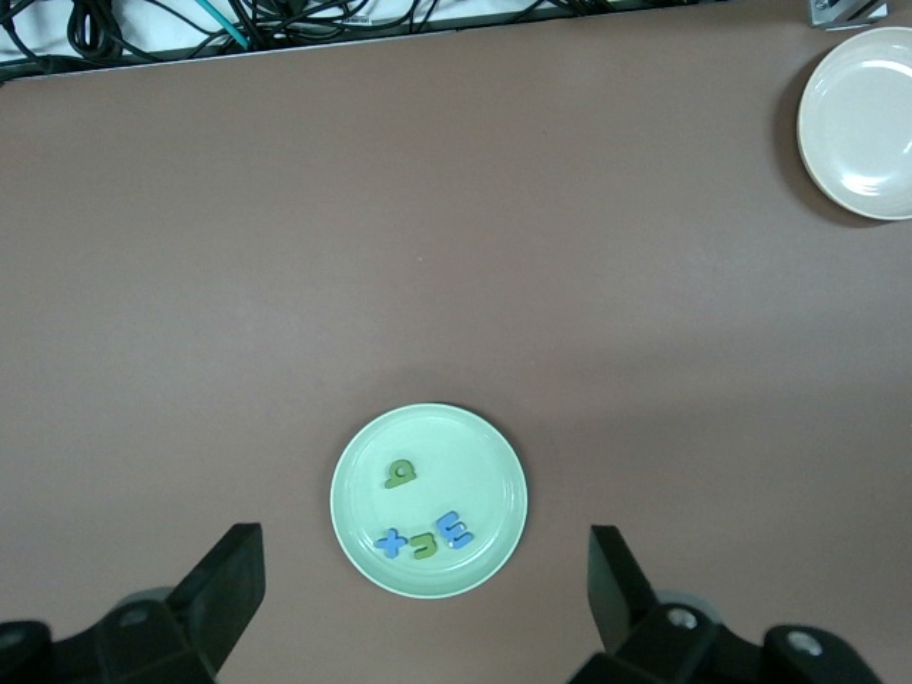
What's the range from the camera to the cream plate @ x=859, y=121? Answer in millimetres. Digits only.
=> 590
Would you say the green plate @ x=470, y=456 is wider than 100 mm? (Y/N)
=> Y
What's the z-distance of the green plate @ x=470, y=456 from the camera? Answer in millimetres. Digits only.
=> 583
